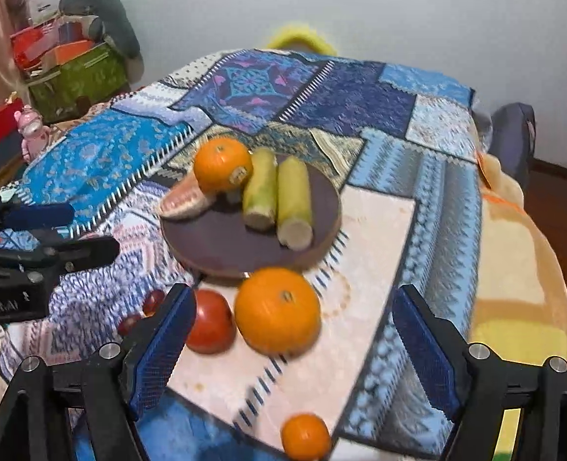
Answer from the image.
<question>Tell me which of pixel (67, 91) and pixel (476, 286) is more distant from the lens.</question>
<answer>pixel (67, 91)</answer>
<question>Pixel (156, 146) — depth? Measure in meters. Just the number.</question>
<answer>0.401</answer>
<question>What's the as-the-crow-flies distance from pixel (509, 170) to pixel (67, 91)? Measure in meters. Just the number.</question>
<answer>2.061</answer>
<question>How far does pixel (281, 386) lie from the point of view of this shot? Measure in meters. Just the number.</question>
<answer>0.212</answer>
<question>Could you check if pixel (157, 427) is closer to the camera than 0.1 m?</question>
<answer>No</answer>
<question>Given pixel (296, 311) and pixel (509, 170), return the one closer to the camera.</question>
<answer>pixel (296, 311)</answer>
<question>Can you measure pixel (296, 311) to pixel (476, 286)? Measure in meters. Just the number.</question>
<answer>0.187</answer>
